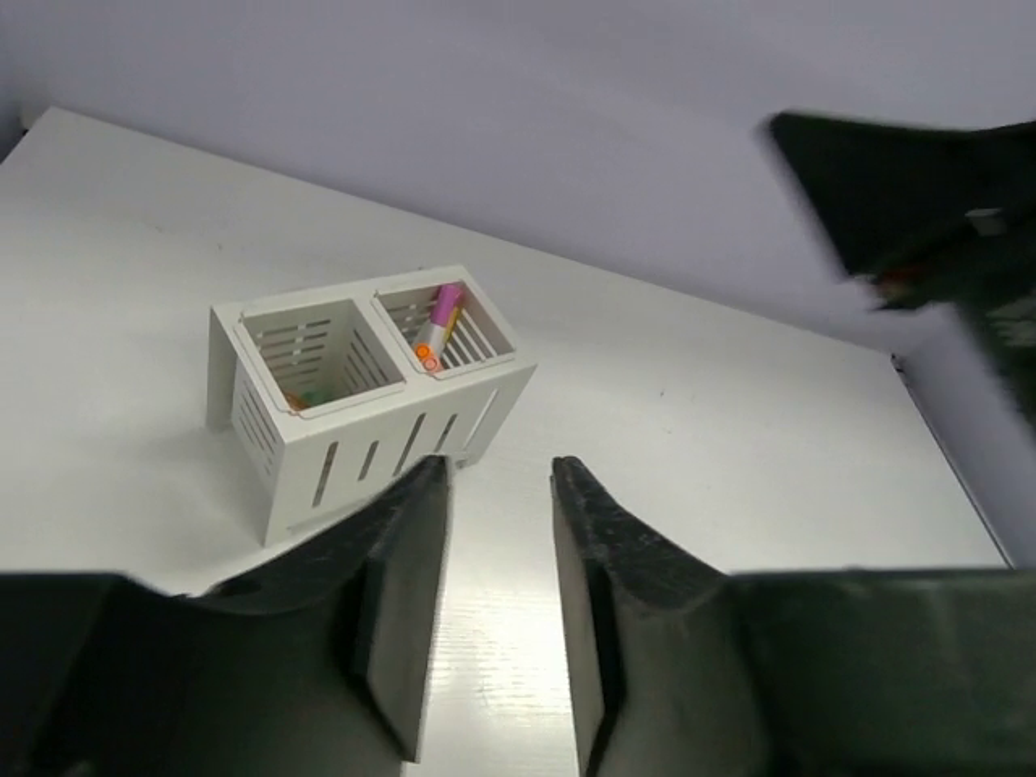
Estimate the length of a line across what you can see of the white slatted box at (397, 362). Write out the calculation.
Physical size ~ 20.1 cm
Opposite edges: (235, 429), (503, 319)
Apparent size = sqrt((503 - 235)**2 + (429 - 319)**2) = 290 px
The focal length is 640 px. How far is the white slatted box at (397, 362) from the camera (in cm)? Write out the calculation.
Depth = focal length * physical size / apparent size = 640 * 20.1 / 290 = 44.4 cm
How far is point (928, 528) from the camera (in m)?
0.733
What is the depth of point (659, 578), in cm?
7.6
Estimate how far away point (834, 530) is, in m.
0.663
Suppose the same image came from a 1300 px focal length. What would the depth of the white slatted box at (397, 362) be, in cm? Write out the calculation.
Depth = focal length * physical size / apparent size = 1300 * 20.1 / 290 = 90.1 cm
